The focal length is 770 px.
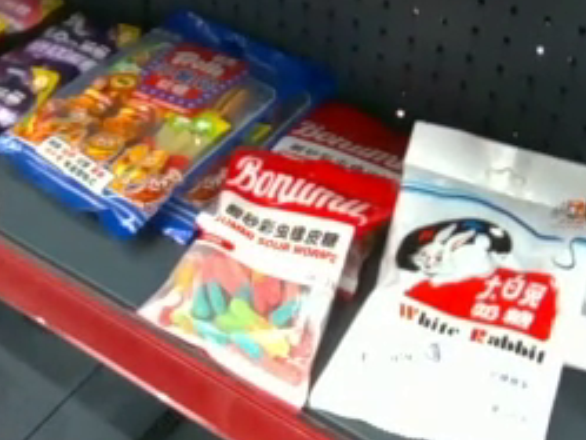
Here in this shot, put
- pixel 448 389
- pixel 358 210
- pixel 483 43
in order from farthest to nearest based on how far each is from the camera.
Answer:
1. pixel 483 43
2. pixel 358 210
3. pixel 448 389

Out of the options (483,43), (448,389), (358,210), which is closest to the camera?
(448,389)

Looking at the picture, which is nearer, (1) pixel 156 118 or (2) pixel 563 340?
(2) pixel 563 340

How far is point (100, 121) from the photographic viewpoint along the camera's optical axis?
1.998ft

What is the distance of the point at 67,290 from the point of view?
524 millimetres

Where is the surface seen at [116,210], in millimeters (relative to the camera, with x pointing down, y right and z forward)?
(-6, -124, 542)

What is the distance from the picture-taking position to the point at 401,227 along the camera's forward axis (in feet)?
1.660

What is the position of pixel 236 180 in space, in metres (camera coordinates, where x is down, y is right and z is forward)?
(-0.028, -0.039, 0.550)

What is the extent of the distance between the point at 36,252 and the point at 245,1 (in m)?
0.295

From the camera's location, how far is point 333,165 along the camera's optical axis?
0.558 meters

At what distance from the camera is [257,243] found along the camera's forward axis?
51.7 cm

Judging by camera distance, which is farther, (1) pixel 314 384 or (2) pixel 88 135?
(2) pixel 88 135

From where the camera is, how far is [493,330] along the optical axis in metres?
0.460

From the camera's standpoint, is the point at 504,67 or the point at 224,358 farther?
the point at 504,67

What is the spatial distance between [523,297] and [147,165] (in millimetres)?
279

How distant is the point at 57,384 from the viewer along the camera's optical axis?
0.940 metres

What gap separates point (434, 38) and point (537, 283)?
8.90 inches

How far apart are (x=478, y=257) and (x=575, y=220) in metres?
0.074

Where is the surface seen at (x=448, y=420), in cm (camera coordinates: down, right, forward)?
(11.3, 8.7, 44.8)

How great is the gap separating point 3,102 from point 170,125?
0.167 meters

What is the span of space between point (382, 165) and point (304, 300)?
16.1 centimetres

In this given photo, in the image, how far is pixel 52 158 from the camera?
57.6 centimetres

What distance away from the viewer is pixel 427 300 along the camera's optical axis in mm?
472
